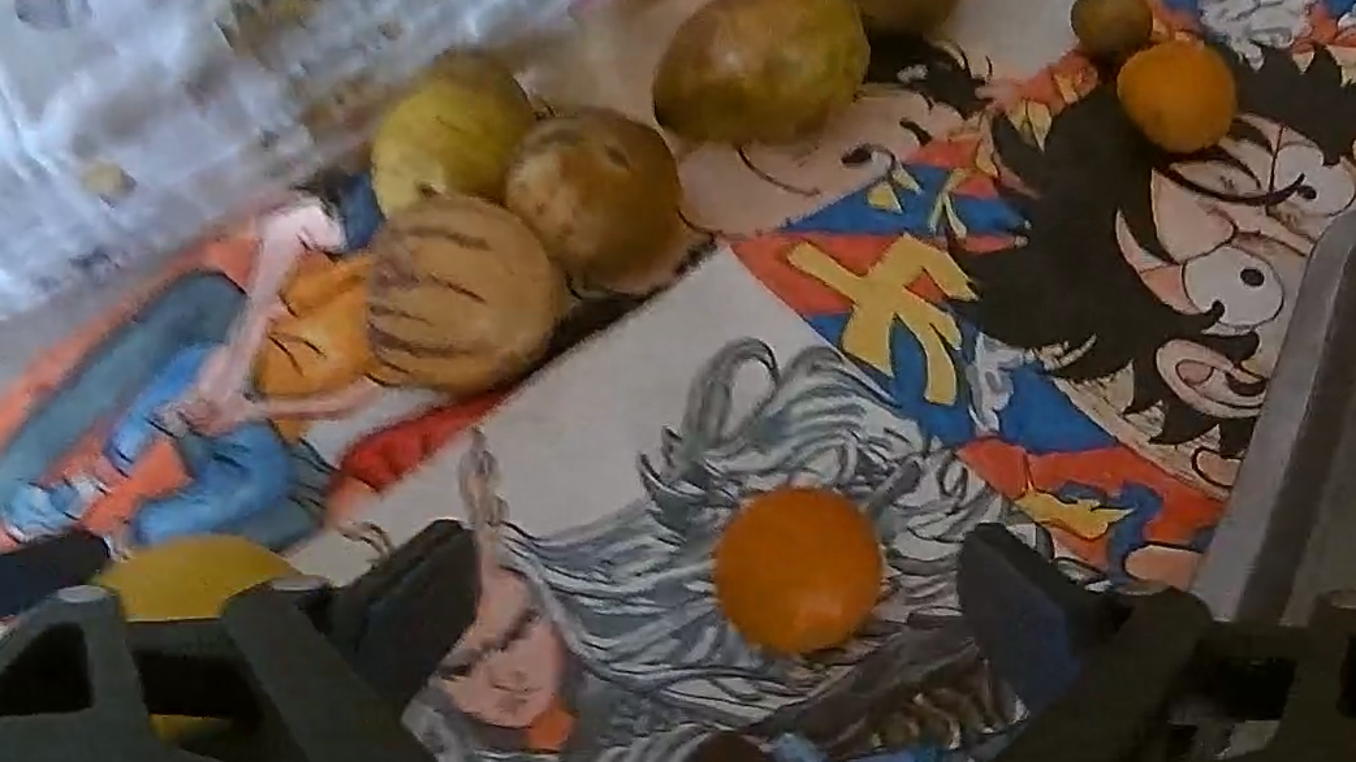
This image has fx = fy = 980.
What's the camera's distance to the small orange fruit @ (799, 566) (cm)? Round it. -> 18 cm
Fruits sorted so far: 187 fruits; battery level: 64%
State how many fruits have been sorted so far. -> 187 fruits
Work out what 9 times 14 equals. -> 126
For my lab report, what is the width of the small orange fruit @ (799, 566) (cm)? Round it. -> 3 cm
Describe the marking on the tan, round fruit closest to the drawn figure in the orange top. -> Dark brown stripes
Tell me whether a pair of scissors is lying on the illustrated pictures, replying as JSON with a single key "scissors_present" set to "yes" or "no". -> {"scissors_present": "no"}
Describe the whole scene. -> Several round fruits, in orange, yellow, green and brownish tones, rest on a surface covered with colourful cartoon-style drawings. The dark jaws of a gripper reach in from the bottom edge, with an orange fruit between them. A crinkled, whitish sheet lies at the upper left.
